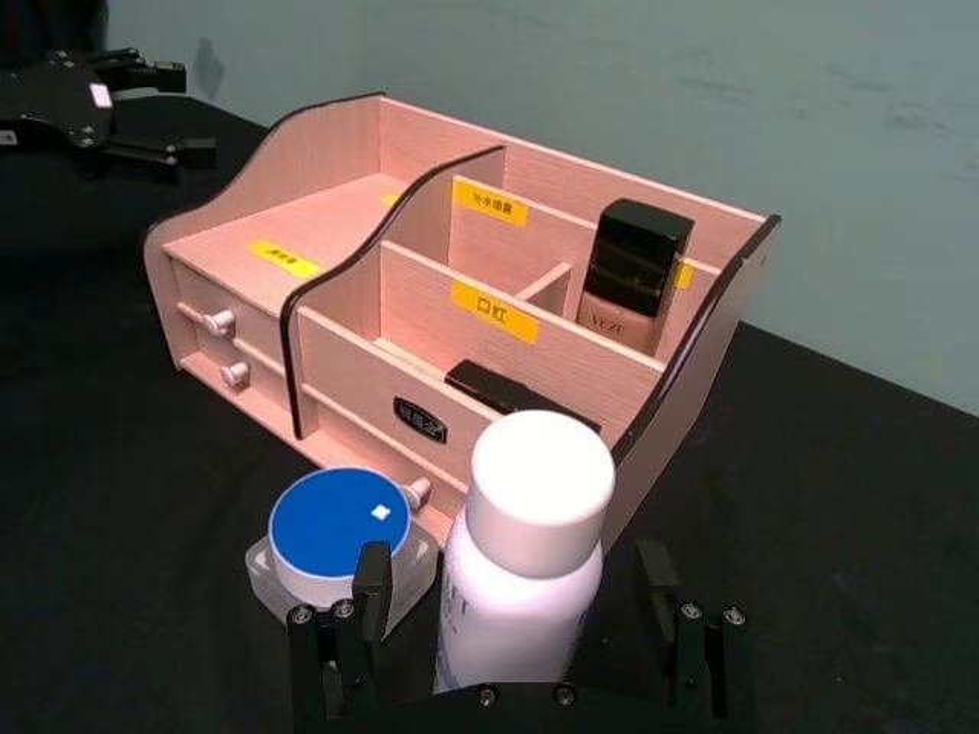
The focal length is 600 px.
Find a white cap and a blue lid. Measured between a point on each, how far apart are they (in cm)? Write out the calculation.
White cap: at (542, 485), depth ≈ 13.8 cm
Blue lid: at (334, 511), depth ≈ 23.8 cm
Gap in the image plane ≈ 7.9 cm
Depth gap = 23.8 − 13.8 = 10.0 cm
Distance = √(gap in the image plane² + depth gap²) = √(7.9² + 10.0²) = 12.7 cm
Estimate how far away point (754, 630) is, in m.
0.274
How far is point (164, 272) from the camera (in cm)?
33.7
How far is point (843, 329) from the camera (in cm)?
45.8
